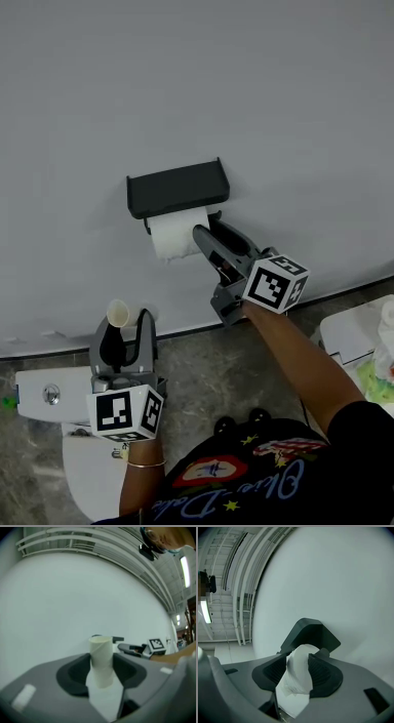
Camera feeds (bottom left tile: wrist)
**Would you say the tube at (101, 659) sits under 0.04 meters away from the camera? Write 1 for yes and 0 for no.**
0

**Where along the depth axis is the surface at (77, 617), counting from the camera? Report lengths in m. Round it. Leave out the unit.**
0.33

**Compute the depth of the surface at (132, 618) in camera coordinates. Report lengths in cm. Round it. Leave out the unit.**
50

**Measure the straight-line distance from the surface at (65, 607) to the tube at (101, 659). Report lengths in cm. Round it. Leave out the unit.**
35

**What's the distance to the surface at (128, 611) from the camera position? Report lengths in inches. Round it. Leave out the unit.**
20

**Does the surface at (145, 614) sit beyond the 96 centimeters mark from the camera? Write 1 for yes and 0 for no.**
0

